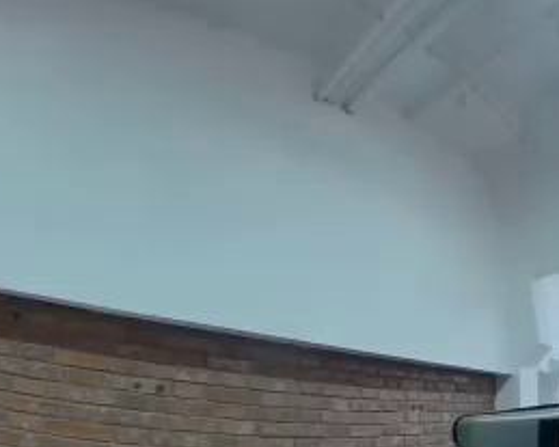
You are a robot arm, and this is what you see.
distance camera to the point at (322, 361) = 141 cm
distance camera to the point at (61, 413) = 73 cm
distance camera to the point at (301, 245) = 141 cm
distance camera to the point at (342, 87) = 194 cm
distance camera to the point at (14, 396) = 67 cm
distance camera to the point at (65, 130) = 102 cm
